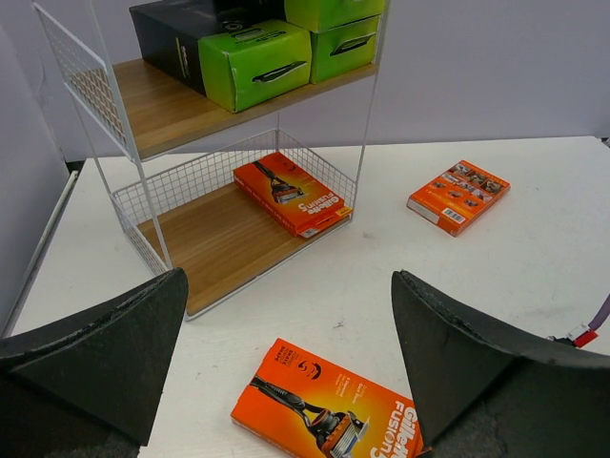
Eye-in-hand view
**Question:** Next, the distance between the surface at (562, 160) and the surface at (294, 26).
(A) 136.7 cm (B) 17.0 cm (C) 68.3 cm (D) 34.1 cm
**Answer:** C

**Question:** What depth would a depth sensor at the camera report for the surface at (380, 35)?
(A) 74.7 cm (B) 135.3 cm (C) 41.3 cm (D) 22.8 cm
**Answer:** C

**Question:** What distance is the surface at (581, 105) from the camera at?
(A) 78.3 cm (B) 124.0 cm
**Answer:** A

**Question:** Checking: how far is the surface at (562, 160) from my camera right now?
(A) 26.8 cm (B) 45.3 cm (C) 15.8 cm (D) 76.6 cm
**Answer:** D

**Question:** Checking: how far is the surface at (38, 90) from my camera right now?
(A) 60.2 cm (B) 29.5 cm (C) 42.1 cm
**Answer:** A

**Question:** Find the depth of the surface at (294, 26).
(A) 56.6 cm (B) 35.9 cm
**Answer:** B

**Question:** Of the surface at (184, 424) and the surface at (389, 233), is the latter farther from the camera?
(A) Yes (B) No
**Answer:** A

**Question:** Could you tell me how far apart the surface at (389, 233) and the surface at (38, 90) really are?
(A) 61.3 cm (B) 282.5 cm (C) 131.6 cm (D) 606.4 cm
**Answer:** A

